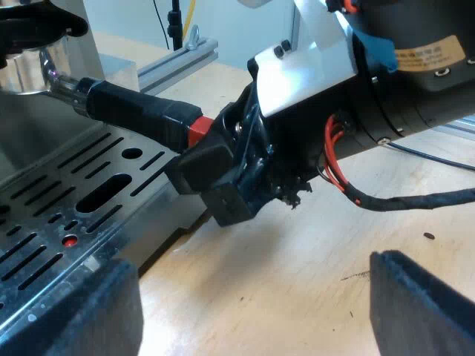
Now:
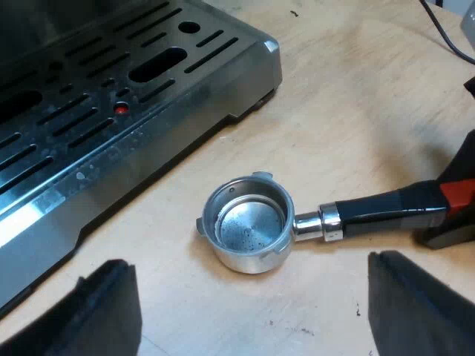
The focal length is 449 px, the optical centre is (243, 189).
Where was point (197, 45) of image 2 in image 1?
[140, 169]
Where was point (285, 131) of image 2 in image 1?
[236, 234]
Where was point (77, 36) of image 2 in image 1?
[23, 178]
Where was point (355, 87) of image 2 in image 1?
hidden
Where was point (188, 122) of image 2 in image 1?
[139, 242]
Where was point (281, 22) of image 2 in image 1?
hidden
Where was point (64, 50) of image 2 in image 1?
[10, 193]
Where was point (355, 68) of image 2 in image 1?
hidden
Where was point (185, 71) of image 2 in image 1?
[131, 194]
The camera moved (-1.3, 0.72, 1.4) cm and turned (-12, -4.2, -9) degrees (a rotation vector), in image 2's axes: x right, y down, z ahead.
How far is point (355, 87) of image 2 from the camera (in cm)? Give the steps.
Same point in image 1: hidden, so can't triangulate
Depth by eye ≈ 45.4 cm
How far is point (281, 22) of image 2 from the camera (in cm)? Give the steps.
Same point in image 1: hidden, so can't triangulate
Depth by eye ≈ 51.8 cm
